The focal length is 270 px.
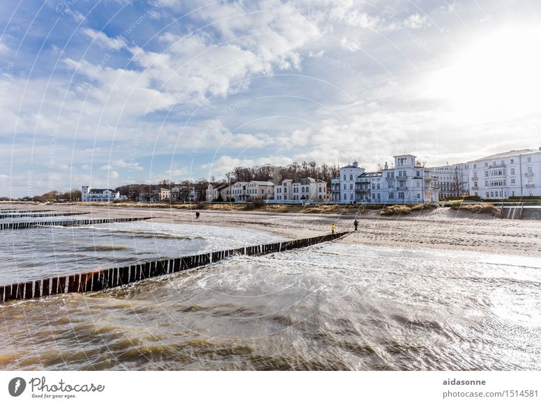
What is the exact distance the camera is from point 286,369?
5.25m

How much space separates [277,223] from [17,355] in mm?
33706

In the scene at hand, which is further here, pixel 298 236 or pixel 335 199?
pixel 335 199

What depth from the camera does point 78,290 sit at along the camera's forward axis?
1058 cm

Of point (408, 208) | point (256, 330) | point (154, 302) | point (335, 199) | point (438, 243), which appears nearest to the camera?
point (256, 330)

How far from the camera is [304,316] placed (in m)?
7.68

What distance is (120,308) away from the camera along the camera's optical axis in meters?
8.69

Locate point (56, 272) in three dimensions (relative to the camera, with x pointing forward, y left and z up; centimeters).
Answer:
(1318, 1031, -339)

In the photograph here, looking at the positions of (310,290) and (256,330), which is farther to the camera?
(310,290)

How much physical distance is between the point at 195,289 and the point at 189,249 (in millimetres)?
9825

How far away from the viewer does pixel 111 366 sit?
5411mm

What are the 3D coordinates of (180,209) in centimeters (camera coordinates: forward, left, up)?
(7633, 2514, -209)

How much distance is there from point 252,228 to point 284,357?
28.3 metres

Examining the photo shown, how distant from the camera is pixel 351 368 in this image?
205 inches

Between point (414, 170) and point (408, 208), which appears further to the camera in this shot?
point (414, 170)

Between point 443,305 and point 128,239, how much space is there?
2516 cm

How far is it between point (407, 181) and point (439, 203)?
787 cm

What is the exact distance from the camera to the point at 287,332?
21.9 ft

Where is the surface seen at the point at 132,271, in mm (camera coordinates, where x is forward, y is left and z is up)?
(12175, 6185, -3078)

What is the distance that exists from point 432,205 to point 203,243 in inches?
1498

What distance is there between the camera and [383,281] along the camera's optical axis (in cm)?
1102

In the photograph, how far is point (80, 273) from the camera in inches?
464

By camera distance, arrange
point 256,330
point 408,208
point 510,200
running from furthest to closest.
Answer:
point 510,200, point 408,208, point 256,330
